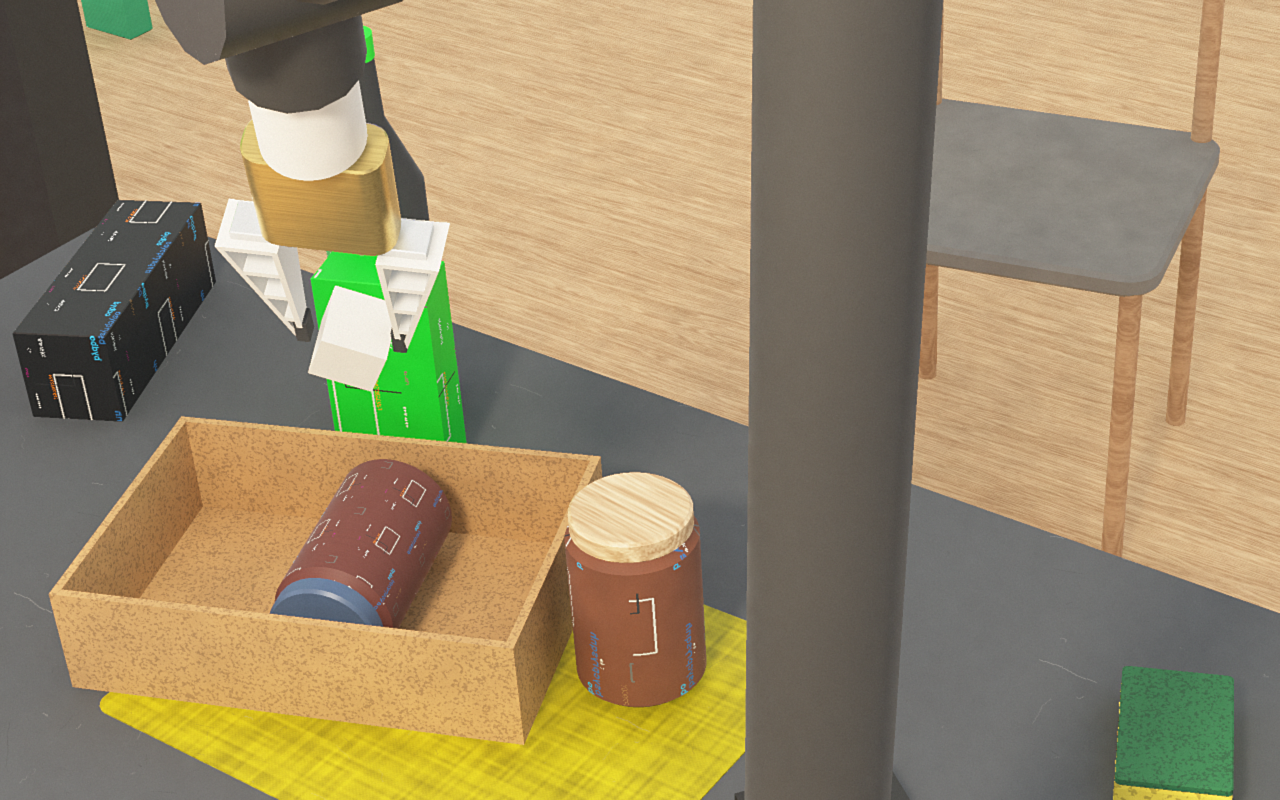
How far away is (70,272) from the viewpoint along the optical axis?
5.575ft

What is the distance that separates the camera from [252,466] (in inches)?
59.77

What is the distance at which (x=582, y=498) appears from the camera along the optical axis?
4.327 ft

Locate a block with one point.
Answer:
(352,339)

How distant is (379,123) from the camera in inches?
59.72

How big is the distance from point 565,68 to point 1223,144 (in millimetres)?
1289

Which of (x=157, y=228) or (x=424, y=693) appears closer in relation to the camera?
(x=424, y=693)

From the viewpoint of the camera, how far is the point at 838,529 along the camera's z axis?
2.483ft

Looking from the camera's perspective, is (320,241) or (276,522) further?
(276,522)

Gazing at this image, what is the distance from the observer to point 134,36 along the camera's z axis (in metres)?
4.627

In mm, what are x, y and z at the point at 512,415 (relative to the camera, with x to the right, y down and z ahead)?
(-95, 12, 1633)

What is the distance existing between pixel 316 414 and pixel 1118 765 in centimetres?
68.2

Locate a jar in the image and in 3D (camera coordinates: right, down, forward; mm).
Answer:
(369,548), at (-169, 93, 1373)

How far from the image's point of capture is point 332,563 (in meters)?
1.355

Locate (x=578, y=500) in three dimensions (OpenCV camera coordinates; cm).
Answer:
(-3.7, 6.0, 131.7)

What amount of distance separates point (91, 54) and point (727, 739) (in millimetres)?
3588

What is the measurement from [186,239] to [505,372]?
0.291 metres

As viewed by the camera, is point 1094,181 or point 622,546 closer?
point 622,546

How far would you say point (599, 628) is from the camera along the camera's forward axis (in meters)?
1.316
